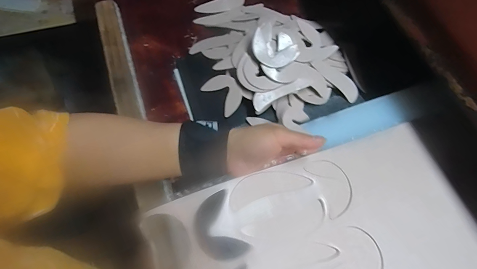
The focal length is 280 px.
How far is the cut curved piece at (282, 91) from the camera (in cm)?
41.1
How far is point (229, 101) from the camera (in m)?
0.427
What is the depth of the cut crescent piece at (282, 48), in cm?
41.1
